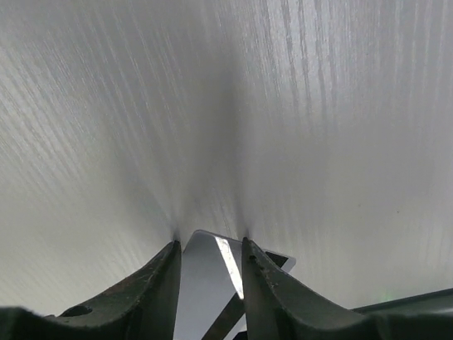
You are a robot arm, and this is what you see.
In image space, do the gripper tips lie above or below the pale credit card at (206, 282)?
above

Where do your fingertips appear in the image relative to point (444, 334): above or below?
above

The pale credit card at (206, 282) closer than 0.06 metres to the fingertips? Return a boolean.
true

